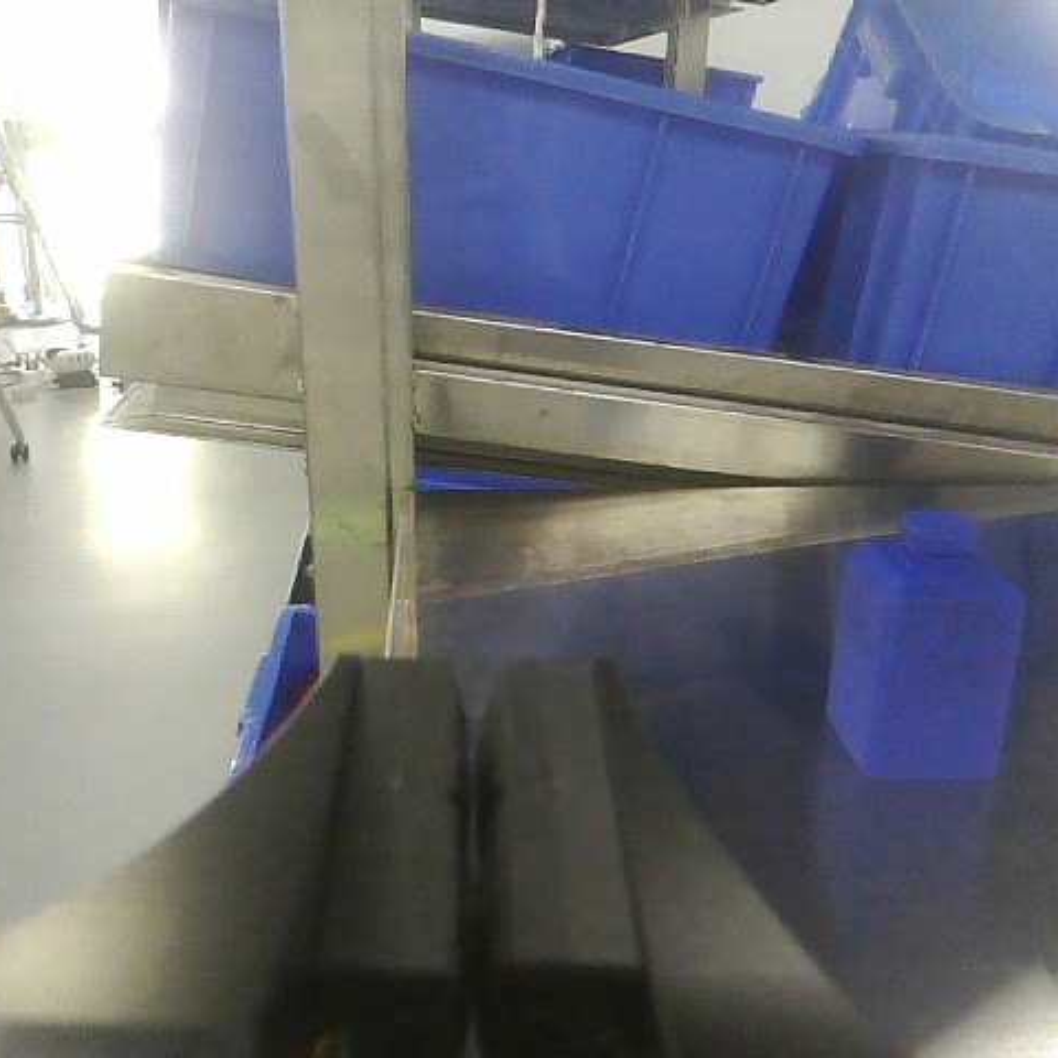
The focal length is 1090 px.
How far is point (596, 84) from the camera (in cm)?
68.7
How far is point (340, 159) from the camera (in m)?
0.591
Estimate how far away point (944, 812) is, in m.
0.354
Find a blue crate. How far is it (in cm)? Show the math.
Position in the image: (997, 263)
Opposite edges: (991, 378), (1023, 148)
Apparent span = √((1023 − 991)² + (378 − 148)²) = 232 px
Real span ≈ 14.6 cm
Distance = focal length × real span / apparent span = 1090 × 14.6 / 232 = 68.6 cm
